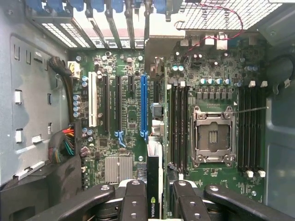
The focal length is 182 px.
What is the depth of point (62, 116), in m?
0.27
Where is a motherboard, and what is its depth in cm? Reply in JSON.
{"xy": [125, 137], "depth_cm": 29.9}
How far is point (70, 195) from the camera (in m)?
0.23
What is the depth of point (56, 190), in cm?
19.8
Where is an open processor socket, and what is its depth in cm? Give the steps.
Position in the image: (213, 135)
Edge pixels: (213, 112), (213, 162)
Apparent size = 162 − 112 = 50 px
Physical size ≈ 8.3 cm
Depth = focal length × physical size ÷ apparent size = 182 × 8.3 ÷ 50 = 30.2 cm
